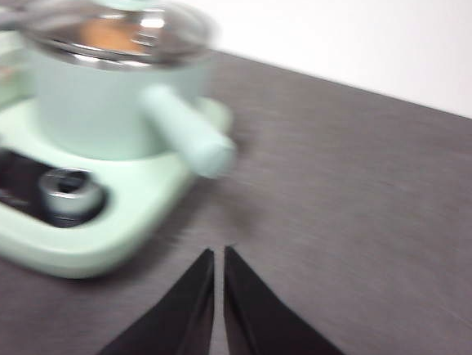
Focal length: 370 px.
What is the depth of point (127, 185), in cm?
28.5
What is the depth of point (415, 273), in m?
0.330
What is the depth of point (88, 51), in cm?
25.2
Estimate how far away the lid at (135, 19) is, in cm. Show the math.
Real size ≈ 14.8 cm
Endpoints: (27, 11), (209, 25)
Size in the image = √((209 − 27)² + (25 − 11)²) = 183 px
Depth = focal length × real size / size in the image = 370 × 14.8 / 183 = 29.9 cm
